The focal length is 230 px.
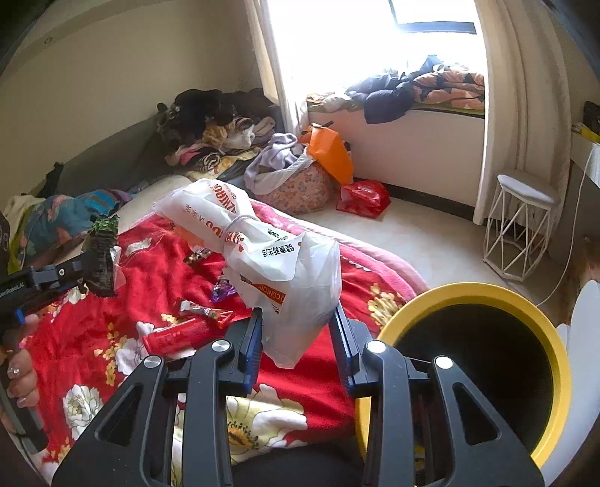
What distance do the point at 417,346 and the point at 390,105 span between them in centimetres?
136.3

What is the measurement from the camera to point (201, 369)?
0.063m

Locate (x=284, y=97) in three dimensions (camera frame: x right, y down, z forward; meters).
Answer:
(-0.114, -1.164, 1.543)

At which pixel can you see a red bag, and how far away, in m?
[364, 196], 1.405 m

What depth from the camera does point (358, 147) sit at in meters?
1.519

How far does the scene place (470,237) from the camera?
1.026 m

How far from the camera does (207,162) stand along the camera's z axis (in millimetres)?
1539

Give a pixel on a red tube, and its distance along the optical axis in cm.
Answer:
(176,337), 23.4 cm

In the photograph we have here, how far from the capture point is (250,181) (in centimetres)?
152.9

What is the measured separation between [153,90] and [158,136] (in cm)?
57.7

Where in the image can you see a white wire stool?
(521, 229)

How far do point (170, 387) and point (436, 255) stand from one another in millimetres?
1196

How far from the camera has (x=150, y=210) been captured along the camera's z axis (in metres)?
0.951

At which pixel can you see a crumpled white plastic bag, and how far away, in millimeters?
(278, 259), 102 millimeters

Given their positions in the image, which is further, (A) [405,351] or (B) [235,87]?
(B) [235,87]

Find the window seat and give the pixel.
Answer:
(425, 144)

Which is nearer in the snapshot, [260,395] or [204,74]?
[260,395]

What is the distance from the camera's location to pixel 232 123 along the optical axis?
4.976ft

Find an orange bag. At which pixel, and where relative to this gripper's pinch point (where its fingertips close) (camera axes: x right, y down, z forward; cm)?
[331,153], offset (21.5, -63.8, 128.0)

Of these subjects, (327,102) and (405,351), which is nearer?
(405,351)

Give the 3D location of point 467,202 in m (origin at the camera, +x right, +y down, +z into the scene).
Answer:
(1.030, -0.264, 1.113)

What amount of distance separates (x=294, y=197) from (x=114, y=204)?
4.173 ft

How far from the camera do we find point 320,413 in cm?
18.2
